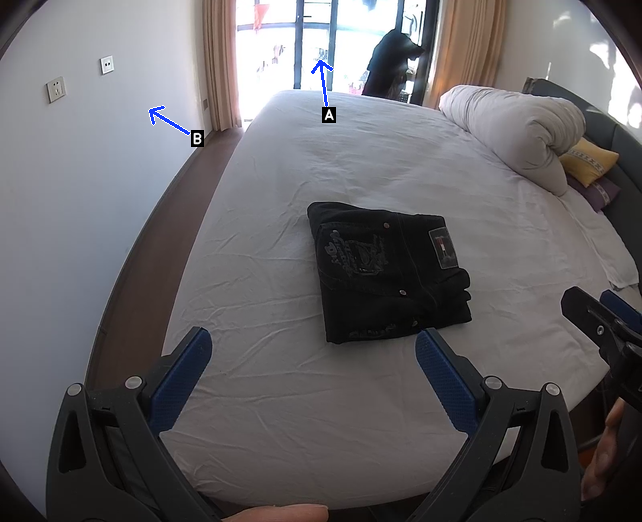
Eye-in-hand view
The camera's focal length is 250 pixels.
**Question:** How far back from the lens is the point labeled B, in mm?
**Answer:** It's 1010mm away.

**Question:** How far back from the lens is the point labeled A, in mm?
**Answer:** It's roughly 1817mm from the lens.

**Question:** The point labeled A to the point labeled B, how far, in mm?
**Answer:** Around 1645mm, point to point.

